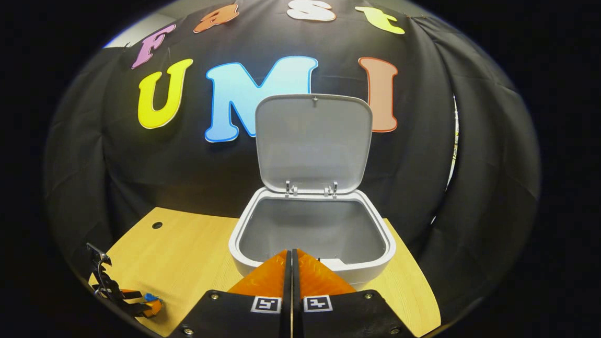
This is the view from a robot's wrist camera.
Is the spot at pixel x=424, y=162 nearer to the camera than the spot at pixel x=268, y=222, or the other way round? The spot at pixel x=268, y=222.
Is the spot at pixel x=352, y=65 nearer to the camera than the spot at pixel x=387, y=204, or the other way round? The spot at pixel x=352, y=65.
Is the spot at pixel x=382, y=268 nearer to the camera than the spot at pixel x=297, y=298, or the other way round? The spot at pixel x=297, y=298.
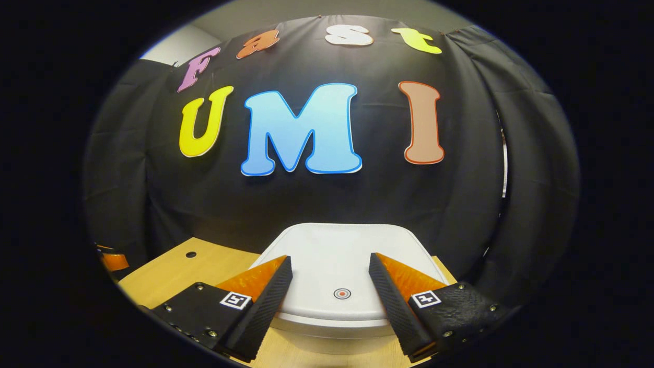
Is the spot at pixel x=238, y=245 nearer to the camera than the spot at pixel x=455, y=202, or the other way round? The spot at pixel x=455, y=202.
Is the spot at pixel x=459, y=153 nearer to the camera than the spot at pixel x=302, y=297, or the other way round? The spot at pixel x=302, y=297.
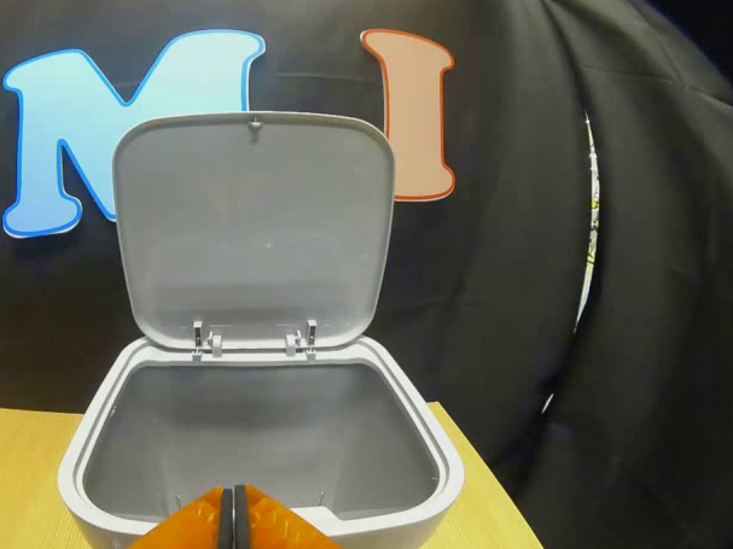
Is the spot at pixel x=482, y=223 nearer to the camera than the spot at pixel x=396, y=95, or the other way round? The spot at pixel x=396, y=95.
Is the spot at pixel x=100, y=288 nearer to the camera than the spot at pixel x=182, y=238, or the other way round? The spot at pixel x=182, y=238.
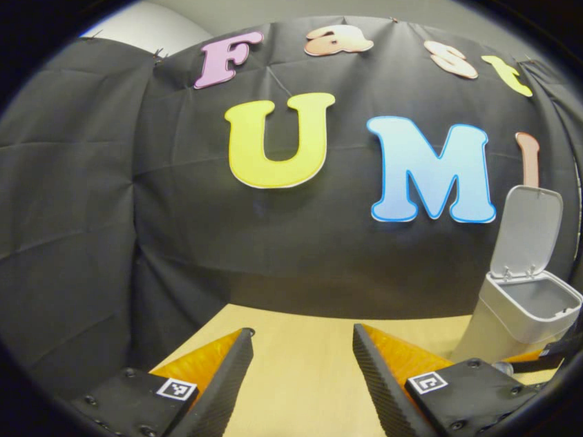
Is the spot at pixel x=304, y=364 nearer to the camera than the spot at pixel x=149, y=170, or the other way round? The spot at pixel x=304, y=364.
